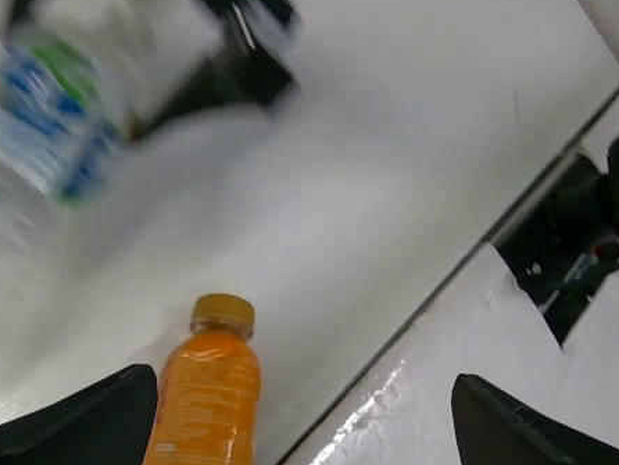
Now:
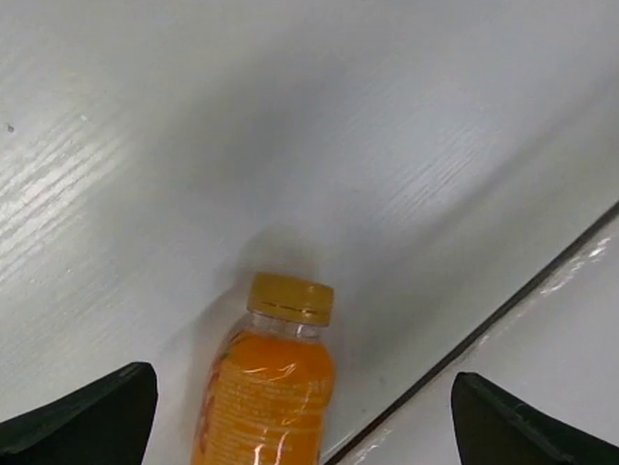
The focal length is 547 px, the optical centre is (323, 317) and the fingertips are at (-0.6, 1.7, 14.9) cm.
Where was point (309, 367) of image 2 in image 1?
[243, 350]
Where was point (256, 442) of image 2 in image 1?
[205, 399]
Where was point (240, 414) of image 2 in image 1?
[191, 380]
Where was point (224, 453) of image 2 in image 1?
[178, 413]
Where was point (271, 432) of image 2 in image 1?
[217, 390]
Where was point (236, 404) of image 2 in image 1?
[187, 375]
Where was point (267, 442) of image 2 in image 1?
[214, 398]
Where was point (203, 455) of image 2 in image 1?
[159, 425]
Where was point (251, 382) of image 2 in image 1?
[198, 361]
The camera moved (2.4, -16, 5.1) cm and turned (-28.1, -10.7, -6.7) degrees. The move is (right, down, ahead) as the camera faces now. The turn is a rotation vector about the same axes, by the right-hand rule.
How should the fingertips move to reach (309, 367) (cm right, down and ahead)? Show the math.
Same point in image 1: (243, 350)
Lens distortion: small
With the camera's turn undone = (243, 350) rotated by (28.1, 10.7, 6.7) degrees = (358, 62)
Shift in y = 62 - 367 = -305 px
Pixels from centre = 62 - 317 = -255 px
Depth = (focal length × move down - pixels from centre × move ahead) / shift = (547 × (-16) - (-255) × 5.1) / (-305) = (-8752 - (-1300.5)) / (-305) = -7451.5 / (-305) = 24.4 cm
Right of the camera = (x - centre x) × depth / focal length = (309 - 323) × 24.4 / 547 = -0.6 cm
Down from the camera = (y - centre y) × depth / focal length = (367 - 317) × 24.4 / 547 = 2.2 cm
From the fingertips = (right, down, depth) - fingertips = (-0.6, 2.2, 24.4) - (-0.6, 1.7, 14.9) = (0.0, 0.5, 9.5) cm
Between the fingers? no
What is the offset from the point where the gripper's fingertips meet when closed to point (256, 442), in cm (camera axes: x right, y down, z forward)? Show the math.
Same point in image 1: (205, 399)
Lens distortion: small
With the camera's turn undone = (205, 399) rotated by (28.1, 10.7, 6.7) degrees = (315, 115)
Shift in y = 115 - 442 = -327 px
Pixels from centre = 115 - 317 = -202 px
Depth = (focal length × move down - pixels from centre × move ahead) / shift = (547 × (-16) - (-202) × 5.1) / (-327) = (-8752 - (-1030.2)) / (-327) = -7721.8 / (-327) = 23.6 cm
Right of the camera = (x - centre x) × depth / focal length = (256 - 323) × 23.6 / 547 = -2.9 cm
Down from the camera = (y - centre y) × depth / focal length = (442 - 317) × 23.6 / 547 = 5.4 cm
From the fingertips = (right, down, depth) - fingertips = (-2.9, 5.4, 23.6) - (-0.6, 1.7, 14.9) = (-2.3, 3.7, 8.7) cm
Between the fingers? no
